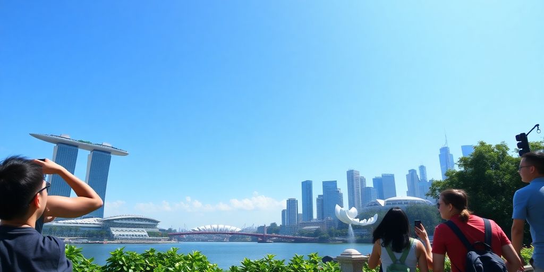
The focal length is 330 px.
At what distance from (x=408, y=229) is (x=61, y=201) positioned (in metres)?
2.51

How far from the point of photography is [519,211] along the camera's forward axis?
8.39 ft

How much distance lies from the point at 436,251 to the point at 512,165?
58.6 feet

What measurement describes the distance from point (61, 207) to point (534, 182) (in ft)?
10.7

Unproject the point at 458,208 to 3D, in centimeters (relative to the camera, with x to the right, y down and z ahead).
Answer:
(145, 56, 253)

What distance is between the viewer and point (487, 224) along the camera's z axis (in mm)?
2459

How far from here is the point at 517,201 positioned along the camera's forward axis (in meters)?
2.60

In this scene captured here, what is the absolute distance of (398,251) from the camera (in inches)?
105

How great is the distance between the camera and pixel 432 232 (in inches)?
2601

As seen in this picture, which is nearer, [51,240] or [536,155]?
[51,240]

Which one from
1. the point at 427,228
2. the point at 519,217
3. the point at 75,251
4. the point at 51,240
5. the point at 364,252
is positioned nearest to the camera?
the point at 51,240

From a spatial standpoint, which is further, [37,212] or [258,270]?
[258,270]

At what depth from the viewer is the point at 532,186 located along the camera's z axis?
8.45 feet

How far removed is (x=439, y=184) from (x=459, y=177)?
1848 mm

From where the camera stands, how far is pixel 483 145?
17938 millimetres

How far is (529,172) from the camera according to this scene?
2.70m

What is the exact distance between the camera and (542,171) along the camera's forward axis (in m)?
2.64

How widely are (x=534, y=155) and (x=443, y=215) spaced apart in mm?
932

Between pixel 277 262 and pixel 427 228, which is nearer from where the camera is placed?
pixel 277 262

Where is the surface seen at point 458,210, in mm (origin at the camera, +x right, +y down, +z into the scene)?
(1447, 580, 2527)

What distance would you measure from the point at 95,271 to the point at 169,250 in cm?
106

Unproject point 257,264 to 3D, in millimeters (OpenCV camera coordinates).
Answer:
(-190, 1672, 4238)

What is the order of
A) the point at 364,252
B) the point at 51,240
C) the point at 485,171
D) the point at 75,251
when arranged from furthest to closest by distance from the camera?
the point at 364,252, the point at 485,171, the point at 75,251, the point at 51,240
